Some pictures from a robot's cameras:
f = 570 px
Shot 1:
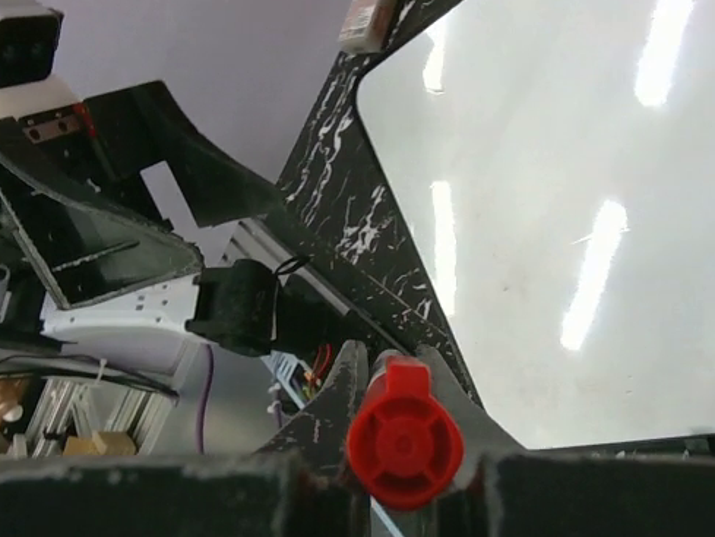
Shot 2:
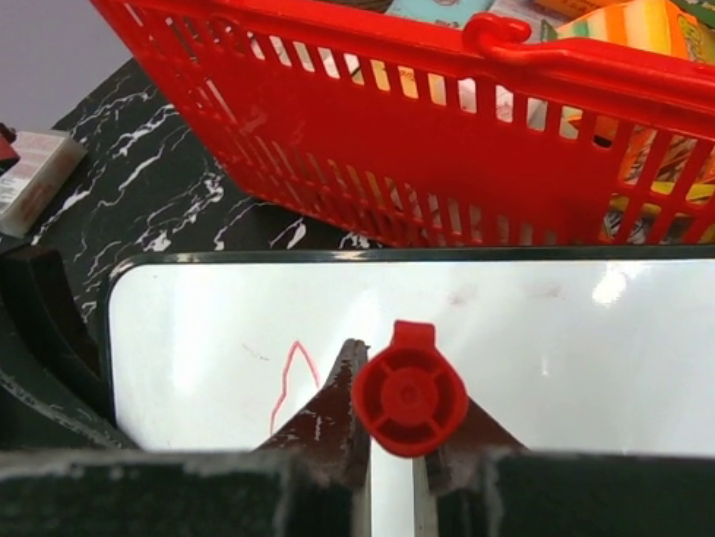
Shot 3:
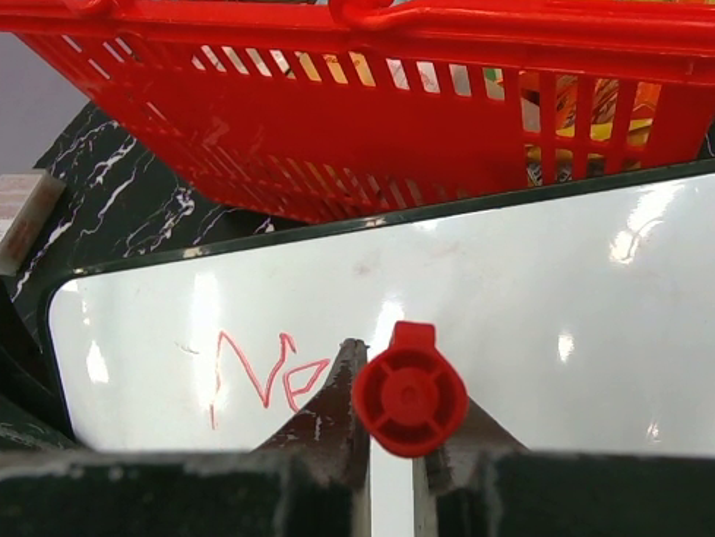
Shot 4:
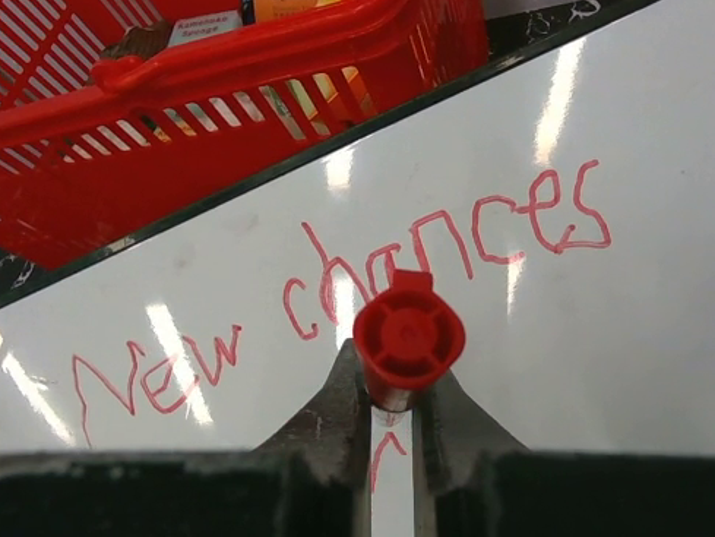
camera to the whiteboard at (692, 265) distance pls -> That's 8.1 in.
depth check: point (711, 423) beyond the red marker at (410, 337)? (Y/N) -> Y.
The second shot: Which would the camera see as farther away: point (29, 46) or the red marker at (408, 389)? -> That would be point (29, 46).
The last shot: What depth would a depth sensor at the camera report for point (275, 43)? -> Depth: 9.8 in.
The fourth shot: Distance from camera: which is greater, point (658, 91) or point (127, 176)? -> Point (127, 176) is further away.
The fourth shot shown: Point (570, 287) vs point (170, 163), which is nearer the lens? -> Point (570, 287) is nearer the lens.
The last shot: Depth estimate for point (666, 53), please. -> About 8.0 in.
